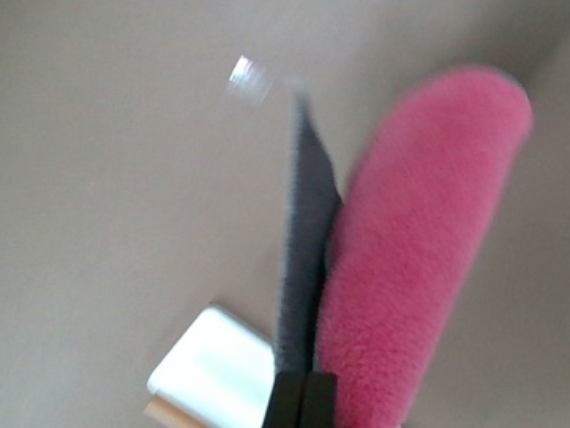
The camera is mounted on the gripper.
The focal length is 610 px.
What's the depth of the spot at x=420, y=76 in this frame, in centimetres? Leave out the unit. 43.9
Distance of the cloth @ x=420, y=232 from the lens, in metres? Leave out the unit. 0.210
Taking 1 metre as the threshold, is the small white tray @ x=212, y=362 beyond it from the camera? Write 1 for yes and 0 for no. 0
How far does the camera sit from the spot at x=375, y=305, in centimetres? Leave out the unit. 19.3
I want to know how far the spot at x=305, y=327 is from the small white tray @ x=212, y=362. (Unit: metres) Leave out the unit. 0.386
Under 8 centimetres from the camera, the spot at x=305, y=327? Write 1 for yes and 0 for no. 0
